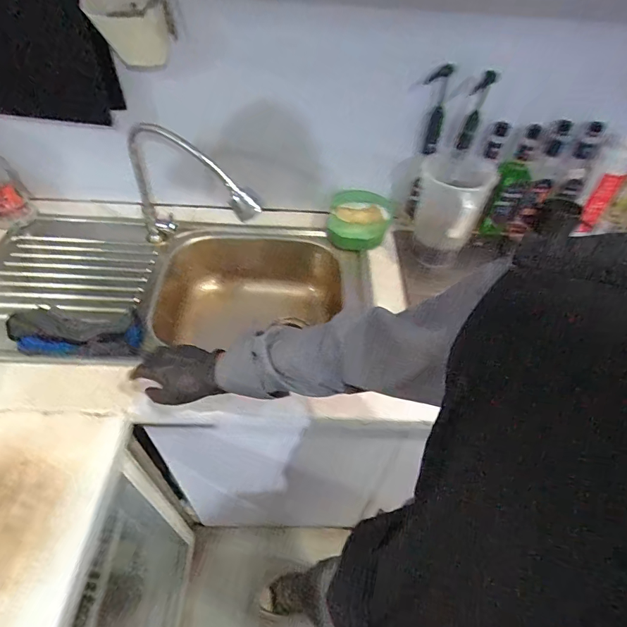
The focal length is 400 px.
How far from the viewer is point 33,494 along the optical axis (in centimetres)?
58.8

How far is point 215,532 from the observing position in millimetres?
1303

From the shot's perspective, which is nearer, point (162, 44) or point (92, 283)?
point (162, 44)

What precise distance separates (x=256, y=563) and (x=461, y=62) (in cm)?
148.9

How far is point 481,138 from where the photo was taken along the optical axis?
33.69 inches

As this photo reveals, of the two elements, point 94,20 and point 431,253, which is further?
point 431,253

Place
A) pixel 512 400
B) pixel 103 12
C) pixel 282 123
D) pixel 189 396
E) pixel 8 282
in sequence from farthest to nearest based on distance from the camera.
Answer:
pixel 282 123
pixel 8 282
pixel 103 12
pixel 189 396
pixel 512 400

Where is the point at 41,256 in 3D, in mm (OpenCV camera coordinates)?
(-620, -131, 908)

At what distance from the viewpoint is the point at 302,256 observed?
0.999 metres

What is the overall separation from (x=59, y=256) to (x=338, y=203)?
0.667 metres

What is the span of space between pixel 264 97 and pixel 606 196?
828mm

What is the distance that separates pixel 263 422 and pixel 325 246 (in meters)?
0.461

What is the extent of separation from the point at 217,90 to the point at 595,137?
85.3 centimetres

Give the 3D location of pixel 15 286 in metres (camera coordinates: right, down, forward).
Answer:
(-0.624, -0.057, 0.832)

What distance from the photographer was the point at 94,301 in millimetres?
823

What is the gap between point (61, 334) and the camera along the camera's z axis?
737mm

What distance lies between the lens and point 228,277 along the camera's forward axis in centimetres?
103.8

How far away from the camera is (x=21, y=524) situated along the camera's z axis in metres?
0.563

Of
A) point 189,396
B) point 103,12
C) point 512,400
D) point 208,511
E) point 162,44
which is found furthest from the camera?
point 208,511

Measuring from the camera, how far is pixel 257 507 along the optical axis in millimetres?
1147

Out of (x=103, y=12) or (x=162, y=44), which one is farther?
(x=162, y=44)

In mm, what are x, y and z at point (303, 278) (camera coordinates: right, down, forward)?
(-25, -91, 1038)

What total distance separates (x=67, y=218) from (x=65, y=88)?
308mm
